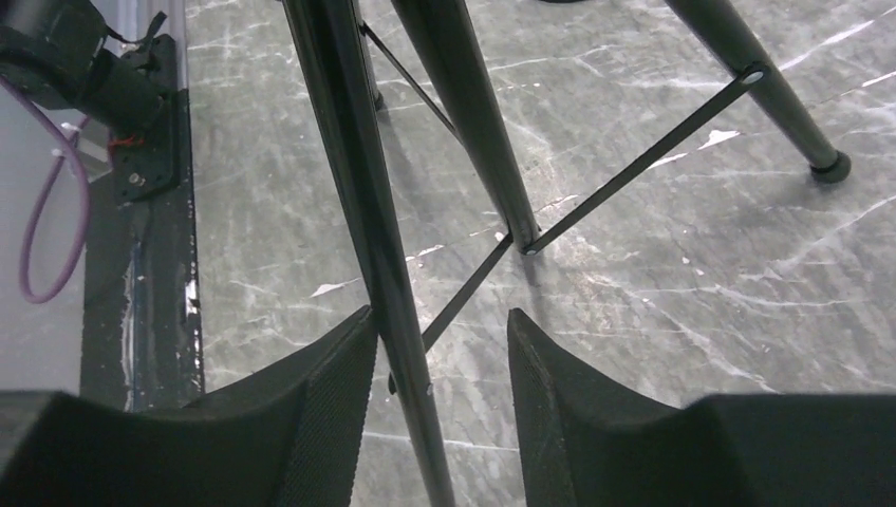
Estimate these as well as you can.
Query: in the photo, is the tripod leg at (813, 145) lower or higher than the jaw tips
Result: Higher
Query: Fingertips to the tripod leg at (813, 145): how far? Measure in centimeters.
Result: Roughly 23.1 cm
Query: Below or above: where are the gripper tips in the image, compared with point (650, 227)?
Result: Below
